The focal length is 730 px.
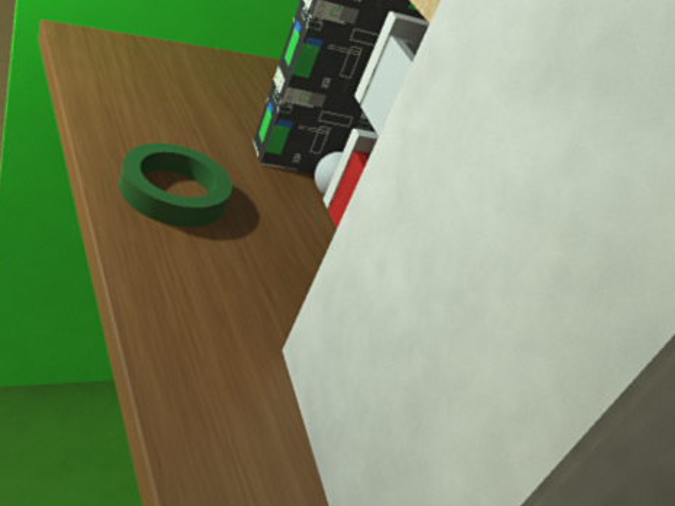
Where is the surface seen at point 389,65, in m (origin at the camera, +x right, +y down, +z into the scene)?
(0.037, -0.135, 0.530)

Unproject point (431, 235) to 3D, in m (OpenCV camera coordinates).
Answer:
(0.053, -0.010, 0.416)

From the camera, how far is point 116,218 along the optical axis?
65.6 centimetres

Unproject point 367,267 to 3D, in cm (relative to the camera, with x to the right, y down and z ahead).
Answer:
(2.0, 1.0, 48.1)

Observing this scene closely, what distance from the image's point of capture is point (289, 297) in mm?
657

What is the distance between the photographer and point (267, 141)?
808 mm

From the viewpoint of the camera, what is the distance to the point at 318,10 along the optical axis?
2.370ft

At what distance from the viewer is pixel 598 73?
314 mm

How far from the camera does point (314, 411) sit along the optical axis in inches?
21.00

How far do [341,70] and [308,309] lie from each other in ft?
1.045

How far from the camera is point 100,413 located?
5.204 ft

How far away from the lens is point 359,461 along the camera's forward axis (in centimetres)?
46.5

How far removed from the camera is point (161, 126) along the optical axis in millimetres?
811
